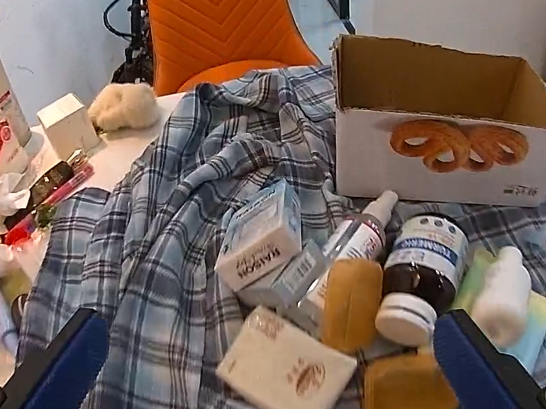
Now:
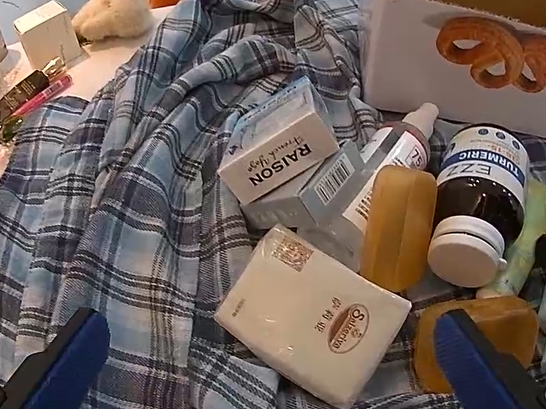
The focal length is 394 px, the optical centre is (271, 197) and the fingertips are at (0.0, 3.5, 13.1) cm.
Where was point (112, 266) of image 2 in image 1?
[139, 336]
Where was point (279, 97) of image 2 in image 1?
[263, 198]
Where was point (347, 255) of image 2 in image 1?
[312, 325]
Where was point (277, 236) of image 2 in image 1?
[258, 314]
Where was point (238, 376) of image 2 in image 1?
out of view
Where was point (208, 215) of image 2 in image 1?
[210, 295]
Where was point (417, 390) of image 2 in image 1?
out of view
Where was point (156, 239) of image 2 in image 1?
[172, 315]
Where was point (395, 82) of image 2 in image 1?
[361, 173]
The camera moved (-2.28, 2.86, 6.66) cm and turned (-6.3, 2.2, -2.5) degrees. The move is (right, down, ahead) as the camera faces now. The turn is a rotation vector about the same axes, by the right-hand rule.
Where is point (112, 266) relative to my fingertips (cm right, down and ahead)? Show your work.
In image 1: (139, 336)
Lens distortion: too large to triangulate
Depth ≈ 19.2 cm
Right of the camera ≈ -8.4 cm
Down from the camera ≈ 3.6 cm
From the fingertips = (right, down, depth) - fingertips = (-8.4, 3.6, 19.2) - (0.0, 3.5, 13.1) = (-8.4, 0.1, 6.1) cm
Between the fingers? no
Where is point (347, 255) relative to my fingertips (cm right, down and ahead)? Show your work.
In image 1: (312, 325)
Lens distortion: small
Corrected for the turn = (312, 325) rotated by (6.3, -2.2, 2.5) degrees = (291, 280)
Disparity in x = 291 - 347 = -56 px
Pixels from centre = 291 - 271 = 20 px
Depth = (focal length × move right - pixels from centre × move ahead) / disparity = (394 × (-2.28) - 20 × 6.66) / (-56) = (-898.32 - 133.2) / (-56) = -1031.52 / (-56) = 18.4 cm
Right of the camera = (x - centre x) × depth / focal length = (347 - 271) × 18.4 / 394 = 3.5 cm
Down from the camera = (y - centre y) × depth / focal length = (255 - 197) × 18.4 / 394 = 2.7 cm
From the fingertips = (right, down, depth) - fingertips = (3.5, 2.7, 18.4) - (0.0, 3.5, 13.1) = (3.5, -0.8, 5.3) cm
Between the fingers? no
